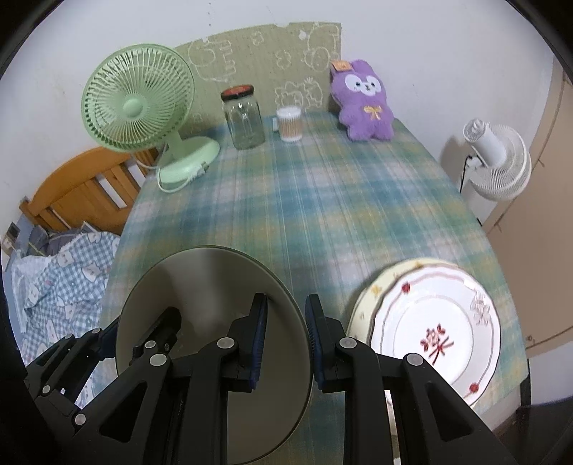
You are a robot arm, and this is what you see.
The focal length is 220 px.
- the spot at <456, 148> depth: 24.0 inches
- the spot at <241, 226> to the spot at <149, 329> straight line: 9.8 inches
- estimated depth of the spot at <217, 239>: 13.2 inches
- the spot at <241, 226> camera depth: 13.5 inches
